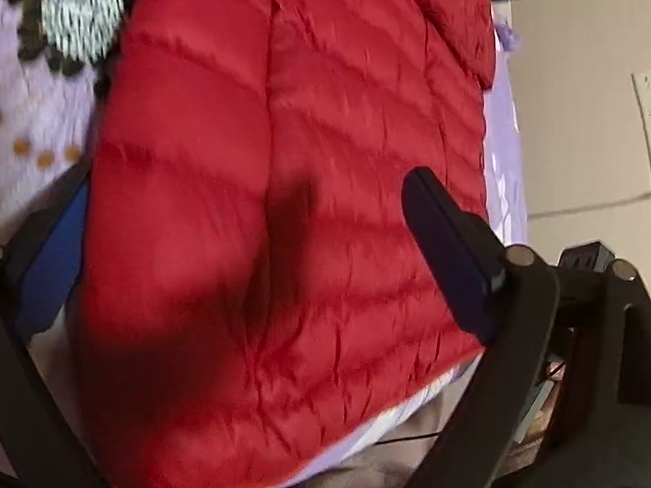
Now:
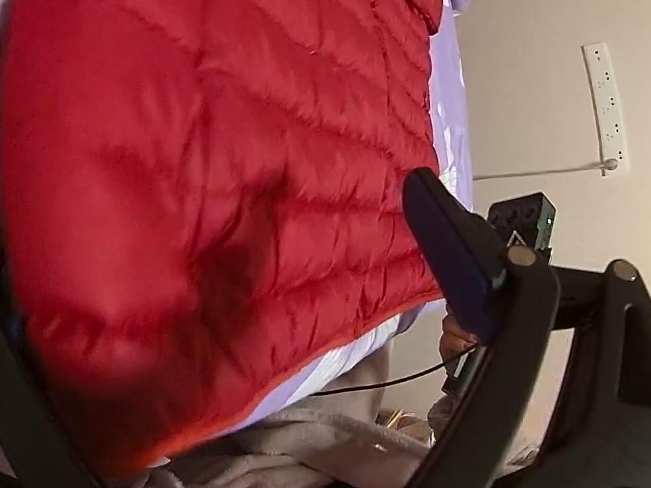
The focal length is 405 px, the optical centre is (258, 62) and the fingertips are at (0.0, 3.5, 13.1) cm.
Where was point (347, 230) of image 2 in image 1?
[405, 312]
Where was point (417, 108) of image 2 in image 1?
[473, 172]
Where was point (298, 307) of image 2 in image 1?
[354, 384]
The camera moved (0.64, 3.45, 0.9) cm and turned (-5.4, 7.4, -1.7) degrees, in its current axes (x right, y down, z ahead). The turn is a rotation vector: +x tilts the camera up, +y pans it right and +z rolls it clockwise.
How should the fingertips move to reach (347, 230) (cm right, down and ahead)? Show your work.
Match in image 1: (405, 312)
Lens distortion: too large to triangulate
Depth by eye ≈ 16.7 cm
Right of the camera ≈ 4.0 cm
Down from the camera ≈ 7.5 cm
From the fingertips = (right, down, depth) - fingertips = (4.0, 7.5, 16.7) - (0.0, 3.5, 13.1) = (4.0, 4.0, 3.6) cm
Would closing now pinch that exact spot? no
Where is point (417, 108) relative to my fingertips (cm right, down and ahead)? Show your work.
Match in image 1: (473, 172)
Lens distortion: too large to triangulate
Depth by eye ≈ 31.8 cm
Right of the camera ≈ 13.2 cm
Down from the camera ≈ 3.9 cm
From the fingertips = (right, down, depth) - fingertips = (13.2, 3.9, 31.8) - (0.0, 3.5, 13.1) = (13.2, 0.4, 18.7) cm
Would closing now pinch that exact spot? no
